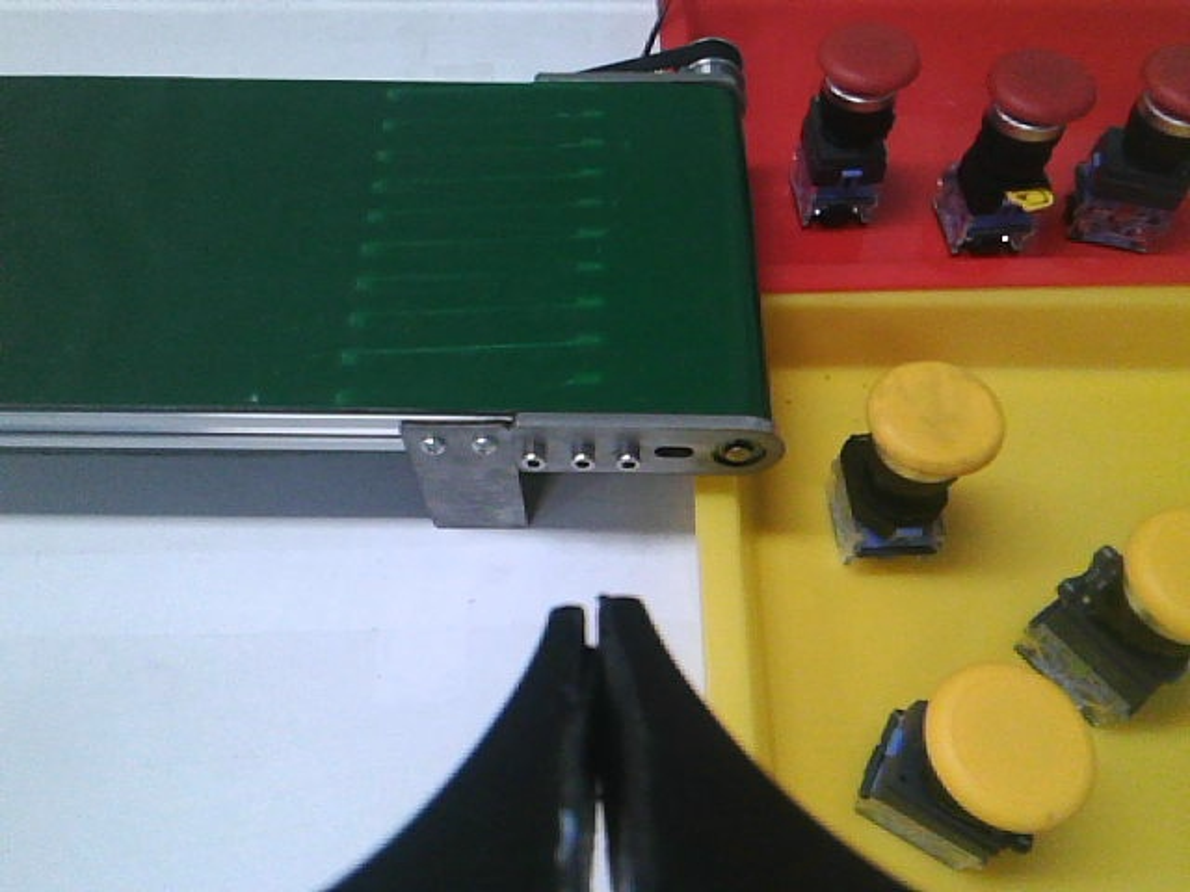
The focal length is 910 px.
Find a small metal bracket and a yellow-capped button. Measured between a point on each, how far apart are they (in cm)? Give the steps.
Small metal bracket: at (465, 465), depth: about 28.8 cm
Yellow-capped button: at (1010, 751), depth: about 21.3 cm
Difference across the image: about 15.0 cm
Depth difference = 28.8 - 21.3 = 7.5 cm
Distance = sqrt(difference across the image^2 + depth difference^2) = sqrt(15.0^2 + 7.5^2) = 16.8 cm
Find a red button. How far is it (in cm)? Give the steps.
Location: (869, 60)
Edge pixels: (819, 60), (919, 60)
Span in the image = 919 - 819 = 100 px
Physical span: about 3.6 cm
Distance = focal length * physical span / span in the image = 910 * 3.6 / 100 = 32.8 cm
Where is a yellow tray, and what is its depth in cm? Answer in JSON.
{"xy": [820, 645], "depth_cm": 30.3}
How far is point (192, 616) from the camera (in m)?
0.31
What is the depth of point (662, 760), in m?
0.08
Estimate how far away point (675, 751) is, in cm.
7.9
